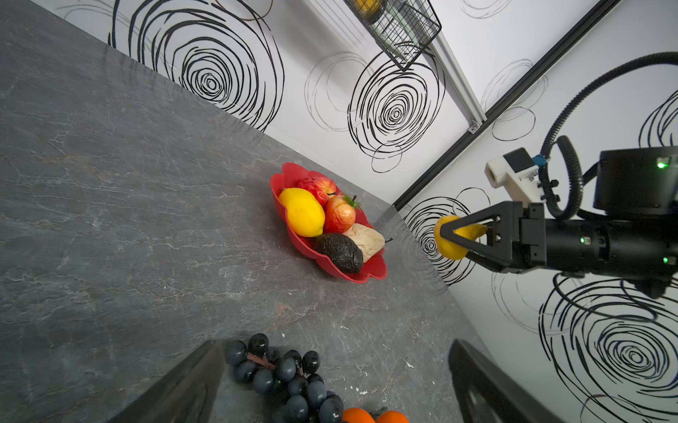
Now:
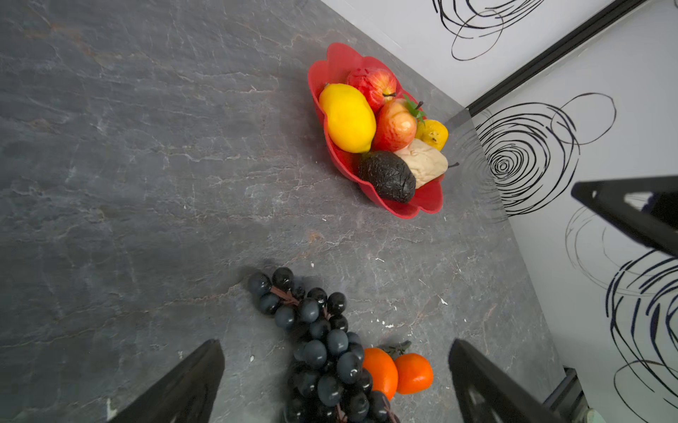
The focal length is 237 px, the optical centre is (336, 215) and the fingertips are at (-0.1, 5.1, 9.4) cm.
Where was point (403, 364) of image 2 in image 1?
[381, 421]
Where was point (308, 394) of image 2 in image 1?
out of view
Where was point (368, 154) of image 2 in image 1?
[321, 236]
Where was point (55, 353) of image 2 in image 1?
out of view
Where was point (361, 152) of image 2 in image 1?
[315, 236]
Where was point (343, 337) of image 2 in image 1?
[321, 386]
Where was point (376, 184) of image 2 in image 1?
[331, 258]
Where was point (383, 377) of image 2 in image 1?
out of view
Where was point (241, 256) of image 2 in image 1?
[216, 330]
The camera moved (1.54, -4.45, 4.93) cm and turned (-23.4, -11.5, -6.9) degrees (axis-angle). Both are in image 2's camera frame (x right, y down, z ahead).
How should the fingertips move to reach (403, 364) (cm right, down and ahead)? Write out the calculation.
Same point in image 1: (381, 421)
Lens distortion: small
Corrected for the turn = (381, 421) rotated by (23.4, 11.5, 6.9) degrees = (401, 301)
Shift in y = 301 − 364 = -63 px
Pixels from centre = 301 − 215 = 86 px
Depth = (focal length × move down − pixels from centre × move ahead) ÷ shift = (237 × (-4.45) − 86 × 4.93) ÷ (-63) = (-1054.65 − 423.98) ÷ (-63) = -1478.63 ÷ (-63) = 23.5 cm
Right of the camera ≈ 6.6 cm
Down from the camera ≈ 13.9 cm
Offset = (right, down, depth) − fingertips = (6.6, 13.9, 23.5) − (-0.1, 5.1, 9.4) = (6.7, 8.8, 14.1) cm
Between the fingers? no
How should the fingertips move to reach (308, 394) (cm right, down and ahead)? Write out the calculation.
Same point in image 1: out of view, so can't triangulate
Depth ≈ 17.2 cm
Right of the camera ≈ -2.0 cm
Down from the camera ≈ 12.2 cm
Offset = (right, down, depth) − fingertips = (-2.0, 12.2, 17.2) − (-0.1, 5.1, 9.4) = (-1.9, 7.1, 7.8) cm
Between the fingers? no
